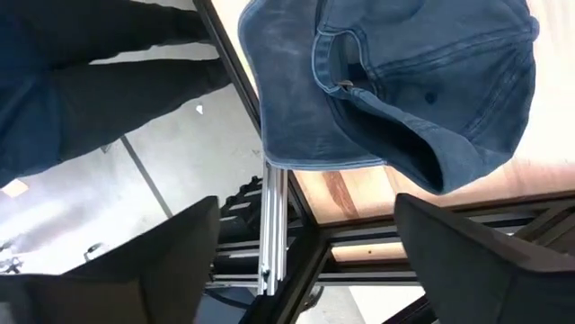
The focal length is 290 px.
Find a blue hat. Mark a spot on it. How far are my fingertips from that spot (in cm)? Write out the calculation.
Where the fingertips would meet: at (314, 210), depth ≈ 10.9 cm
Blue hat: at (396, 77), depth ≈ 22.4 cm
Forward = object depth - fingertip depth = 22.4 - 10.9 = 11.5 cm
Right of the fingertips ≈ 7.4 cm
Down from the fingertips ≈ -8.2 cm
Straight-line distance = √(forward² + right² + down²) = √(11.5² + 7.4² + (-8.2)²) = 15.9 cm
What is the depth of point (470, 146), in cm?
17.8
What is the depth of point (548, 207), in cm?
21.8
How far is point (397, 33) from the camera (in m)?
0.204
